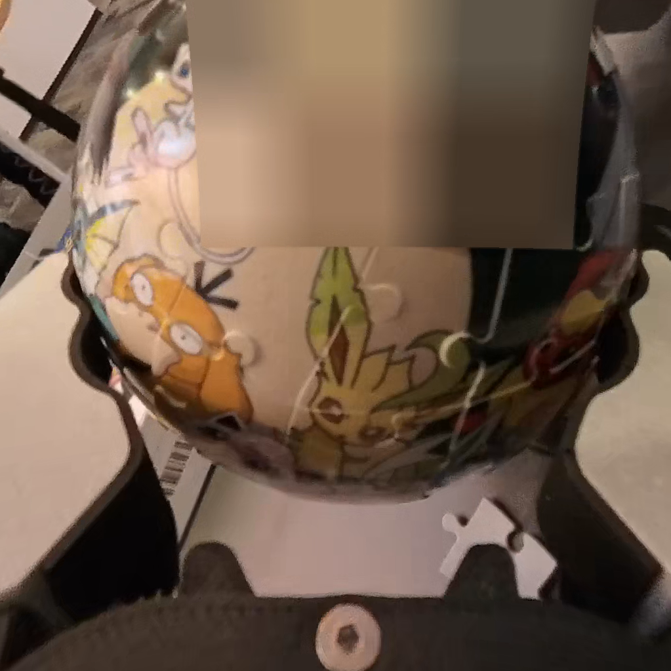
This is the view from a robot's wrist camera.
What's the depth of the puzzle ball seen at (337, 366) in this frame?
It's roughly 75 mm from the lens.
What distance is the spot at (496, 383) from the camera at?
Maybe 80 mm.
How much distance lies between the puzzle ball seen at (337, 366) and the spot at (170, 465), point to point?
I get 197 mm.
